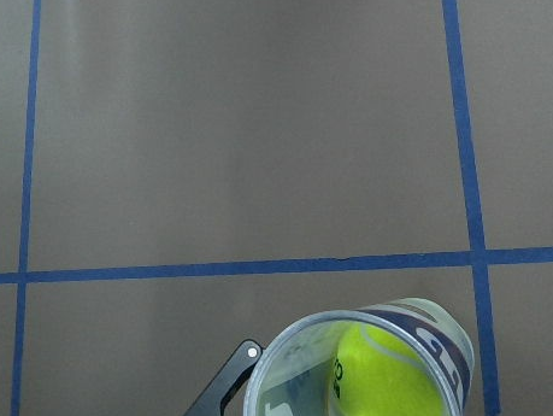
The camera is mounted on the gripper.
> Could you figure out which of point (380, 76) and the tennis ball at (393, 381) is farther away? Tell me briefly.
Probably point (380, 76).
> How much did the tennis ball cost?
I can't tell the ball's price from the photo.
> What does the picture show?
A clear tube with a yellow-green tennis ball inside sits near a dark gripper finger, above a grey surface marked with blue lines.
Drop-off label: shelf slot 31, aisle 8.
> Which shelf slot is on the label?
The label says shelf slot 31.
